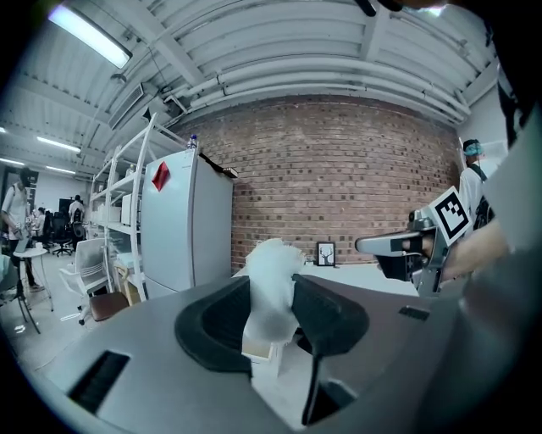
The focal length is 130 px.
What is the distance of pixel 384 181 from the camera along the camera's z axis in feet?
3.158

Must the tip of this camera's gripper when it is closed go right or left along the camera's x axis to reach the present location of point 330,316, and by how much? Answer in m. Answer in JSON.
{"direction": "right", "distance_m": 0.023}

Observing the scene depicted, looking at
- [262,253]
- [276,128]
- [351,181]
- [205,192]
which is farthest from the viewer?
[276,128]

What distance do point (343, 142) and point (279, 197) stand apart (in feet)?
2.703

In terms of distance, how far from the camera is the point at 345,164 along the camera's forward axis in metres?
1.038

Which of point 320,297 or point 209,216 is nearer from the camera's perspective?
point 320,297

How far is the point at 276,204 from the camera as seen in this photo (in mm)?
1149

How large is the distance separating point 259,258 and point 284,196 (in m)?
1.060

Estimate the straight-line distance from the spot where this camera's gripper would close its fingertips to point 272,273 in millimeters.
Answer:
15

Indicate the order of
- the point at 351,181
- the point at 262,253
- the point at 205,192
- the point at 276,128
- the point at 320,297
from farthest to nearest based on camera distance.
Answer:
the point at 276,128
the point at 351,181
the point at 205,192
the point at 262,253
the point at 320,297

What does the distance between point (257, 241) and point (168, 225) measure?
74.1 cm

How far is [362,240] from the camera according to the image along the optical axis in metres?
0.191

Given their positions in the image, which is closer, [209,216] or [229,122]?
[209,216]

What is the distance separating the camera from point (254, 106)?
49.04 inches

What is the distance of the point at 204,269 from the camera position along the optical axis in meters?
0.762

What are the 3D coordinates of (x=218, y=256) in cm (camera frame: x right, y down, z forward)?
(-41.4, 31.4, 94.3)

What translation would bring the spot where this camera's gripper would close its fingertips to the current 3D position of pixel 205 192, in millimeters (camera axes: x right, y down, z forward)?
(-439, -208, 665)

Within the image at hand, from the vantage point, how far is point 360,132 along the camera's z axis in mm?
1011

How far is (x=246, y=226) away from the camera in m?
1.196

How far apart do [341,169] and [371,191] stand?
0.338m

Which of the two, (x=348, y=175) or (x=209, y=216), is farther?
(x=348, y=175)

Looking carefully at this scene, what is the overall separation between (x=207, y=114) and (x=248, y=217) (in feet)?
5.216

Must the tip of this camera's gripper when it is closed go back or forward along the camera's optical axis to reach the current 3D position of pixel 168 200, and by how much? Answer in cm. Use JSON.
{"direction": "forward", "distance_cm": 53.1}

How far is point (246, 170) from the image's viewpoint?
1.219 metres

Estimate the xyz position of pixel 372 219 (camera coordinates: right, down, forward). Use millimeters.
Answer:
(901, 24, 980)

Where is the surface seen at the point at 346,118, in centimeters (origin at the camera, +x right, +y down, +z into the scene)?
(78.9, -103.5, 103.9)

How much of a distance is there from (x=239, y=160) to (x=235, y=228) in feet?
2.275
